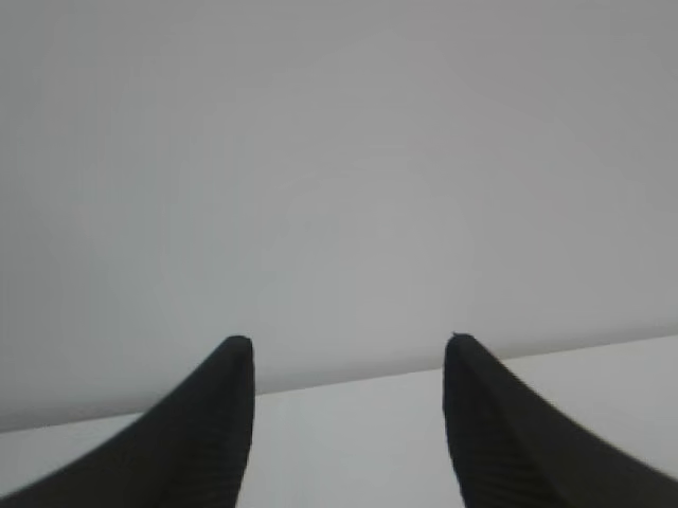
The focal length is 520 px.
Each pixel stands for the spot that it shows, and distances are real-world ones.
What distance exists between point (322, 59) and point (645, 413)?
0.447 meters

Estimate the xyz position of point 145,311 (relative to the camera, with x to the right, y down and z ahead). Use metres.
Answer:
(-0.196, 0.076, 0.532)

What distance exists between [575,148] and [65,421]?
0.613 m

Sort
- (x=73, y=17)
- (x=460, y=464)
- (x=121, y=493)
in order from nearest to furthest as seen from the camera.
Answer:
(x=121, y=493) < (x=460, y=464) < (x=73, y=17)

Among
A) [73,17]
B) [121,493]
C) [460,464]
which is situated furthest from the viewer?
[73,17]

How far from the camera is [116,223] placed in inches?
18.84

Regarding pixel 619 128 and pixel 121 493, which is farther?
pixel 619 128

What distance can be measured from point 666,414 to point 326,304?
0.344 m

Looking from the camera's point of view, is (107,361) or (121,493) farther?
(107,361)

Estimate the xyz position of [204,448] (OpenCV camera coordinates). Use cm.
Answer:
(-2.1, 3.3, 8.2)

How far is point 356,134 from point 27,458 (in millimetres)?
451

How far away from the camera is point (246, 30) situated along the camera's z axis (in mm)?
406

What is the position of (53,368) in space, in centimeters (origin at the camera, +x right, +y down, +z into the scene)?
(-30.2, 14.0, 55.6)

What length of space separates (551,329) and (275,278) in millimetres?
324

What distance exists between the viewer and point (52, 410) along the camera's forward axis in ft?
1.913

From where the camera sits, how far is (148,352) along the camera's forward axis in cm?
55.8

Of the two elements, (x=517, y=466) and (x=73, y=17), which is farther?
(x=73, y=17)

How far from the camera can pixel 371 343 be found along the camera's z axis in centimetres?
58.8

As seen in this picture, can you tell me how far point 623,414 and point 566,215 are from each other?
0.653 feet

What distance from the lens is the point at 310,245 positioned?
20.20 inches

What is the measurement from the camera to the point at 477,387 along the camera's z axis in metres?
0.095

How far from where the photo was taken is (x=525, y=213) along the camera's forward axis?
1.712 feet

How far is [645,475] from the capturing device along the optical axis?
0.066 m
